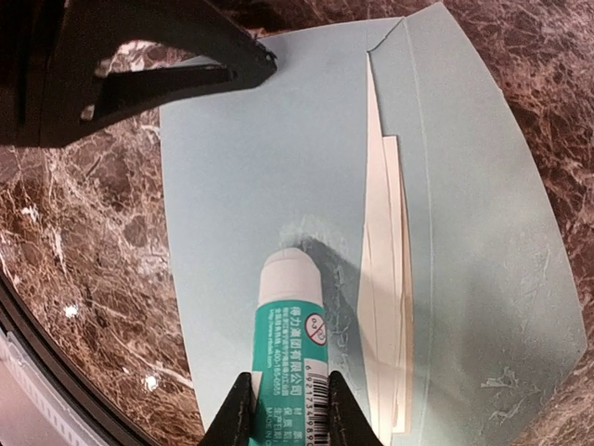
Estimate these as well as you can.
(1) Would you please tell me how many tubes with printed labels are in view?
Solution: Just one.
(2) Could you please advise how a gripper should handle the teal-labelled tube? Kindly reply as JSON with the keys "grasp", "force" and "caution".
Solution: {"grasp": "close the jaws around the sides of the labelled body", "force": "gentle but firm", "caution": "avoid squeezing hard or dragging the paper beneath it"}
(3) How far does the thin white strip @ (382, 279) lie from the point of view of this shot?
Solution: Somewhere near 11.0 cm.
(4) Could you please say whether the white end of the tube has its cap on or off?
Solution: It appears capped.
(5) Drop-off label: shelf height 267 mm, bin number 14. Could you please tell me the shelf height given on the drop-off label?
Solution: The shelf height on the label is 267 mm.
